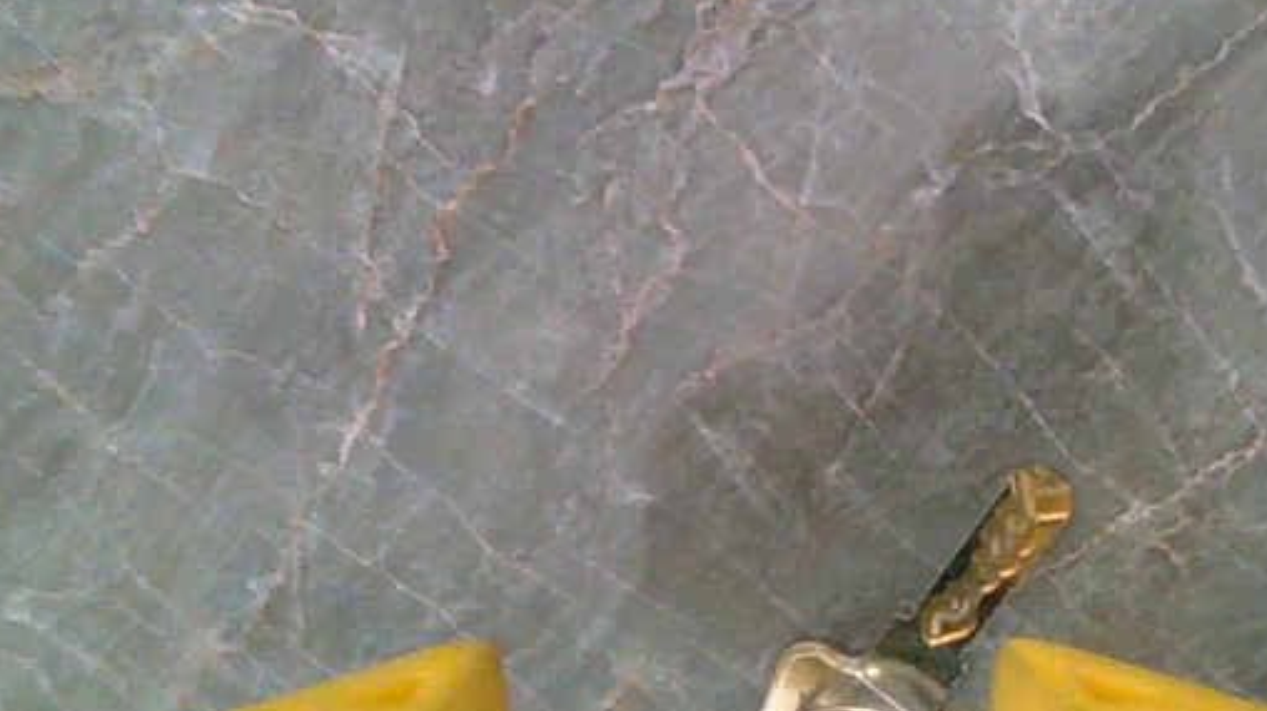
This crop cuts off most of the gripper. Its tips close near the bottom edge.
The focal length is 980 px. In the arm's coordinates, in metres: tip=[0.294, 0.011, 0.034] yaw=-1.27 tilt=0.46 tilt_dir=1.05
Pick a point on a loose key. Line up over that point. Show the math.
Loose key: at (936, 692)
Going straight down, the gripper lands at: (807, 604)
Offset right in the picture ≈ 0.015 m
Offset up in the picture ≈ -0.009 m
Picture right, in the arm's axes = (cos(yaw), sin(yaw)) = (cos(-1.27), sin(-1.27)) = (0.296, -0.955)
Picture up, in the arm's axes = (-sin(yaw), cos(yaw)) = (0.955, 0.296)
Move = offset right × picture right + offset up × picture up = 0.015 × (0.296, -0.955) + (-0.009) × (0.955, 0.296) = (-0.004, -0.017) m
Goal = tip + move = (0.294, 0.011) + (-0.004, -0.017) = (0.290, -0.006) m
Length of the move = √((-0.004)² + (-0.017)²) = 0.017 m
Lined up to begin with (within 0.02 m)? 0.017 < 0.02, so yes
